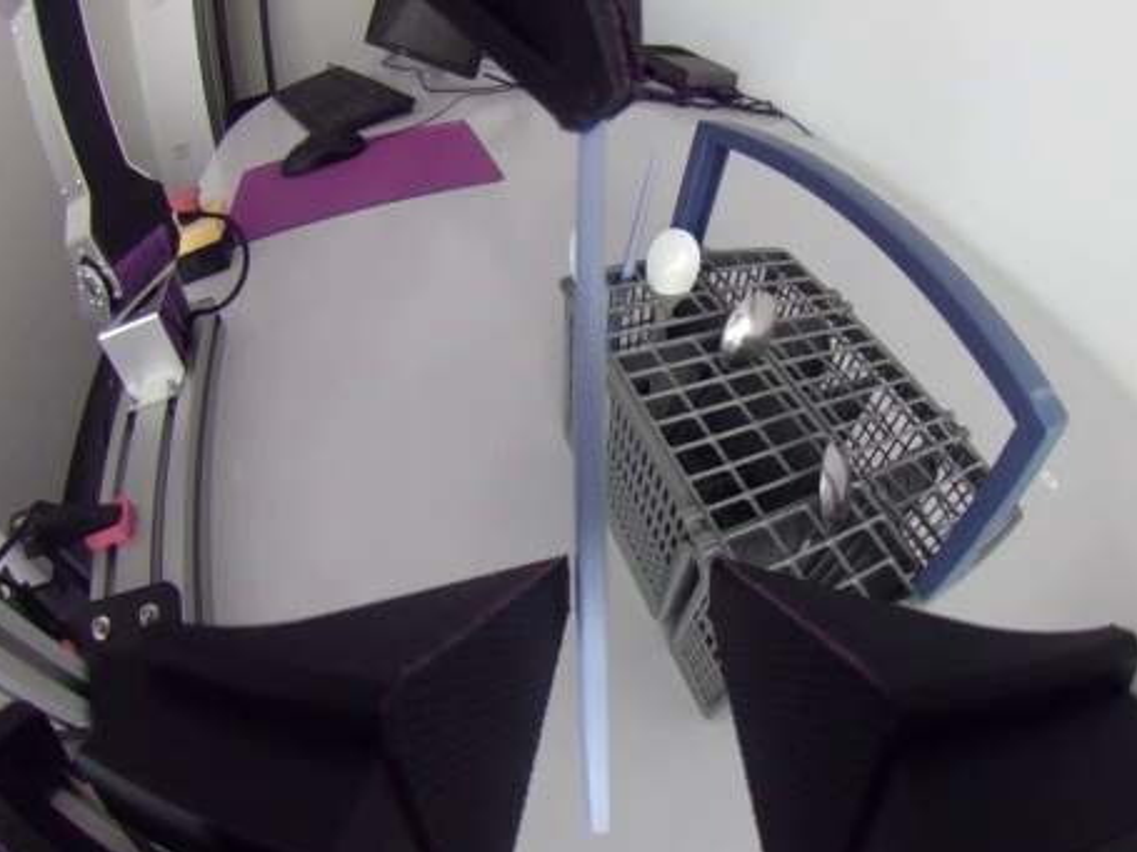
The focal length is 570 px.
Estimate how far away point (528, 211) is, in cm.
56.8
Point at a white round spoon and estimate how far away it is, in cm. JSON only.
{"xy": [670, 258], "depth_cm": 27.5}
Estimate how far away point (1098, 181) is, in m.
0.476
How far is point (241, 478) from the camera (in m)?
0.312
